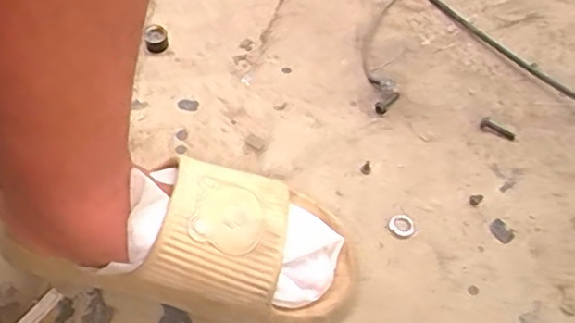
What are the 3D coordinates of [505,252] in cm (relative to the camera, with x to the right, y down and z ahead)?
(18.3, 7.6, 51.8)

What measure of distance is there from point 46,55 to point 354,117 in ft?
1.21

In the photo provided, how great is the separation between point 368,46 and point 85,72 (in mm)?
415

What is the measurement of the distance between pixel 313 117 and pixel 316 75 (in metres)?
0.06

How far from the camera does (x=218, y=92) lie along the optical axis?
2.016 ft

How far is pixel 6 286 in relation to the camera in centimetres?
48.6

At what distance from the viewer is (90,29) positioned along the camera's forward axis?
11.02 inches

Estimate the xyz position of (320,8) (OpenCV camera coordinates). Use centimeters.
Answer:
(3.8, -17.3, 69.8)

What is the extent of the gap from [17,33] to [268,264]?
245mm

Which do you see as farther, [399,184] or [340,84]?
[340,84]

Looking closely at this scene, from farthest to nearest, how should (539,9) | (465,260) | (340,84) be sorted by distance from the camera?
(539,9) → (340,84) → (465,260)

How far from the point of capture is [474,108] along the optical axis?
24.27 inches

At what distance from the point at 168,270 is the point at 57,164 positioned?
0.12 meters

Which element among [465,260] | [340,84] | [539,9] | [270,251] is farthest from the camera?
[539,9]

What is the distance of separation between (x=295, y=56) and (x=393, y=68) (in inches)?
4.09

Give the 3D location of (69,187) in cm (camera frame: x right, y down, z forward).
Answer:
(-13.0, 1.5, 36.8)

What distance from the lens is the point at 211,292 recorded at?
441 mm

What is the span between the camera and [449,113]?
609 millimetres

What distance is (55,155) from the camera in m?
0.34

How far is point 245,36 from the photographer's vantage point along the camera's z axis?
2.162 feet

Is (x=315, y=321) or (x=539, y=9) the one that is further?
(x=539, y=9)

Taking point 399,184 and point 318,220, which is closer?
point 318,220

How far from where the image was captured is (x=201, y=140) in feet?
1.90
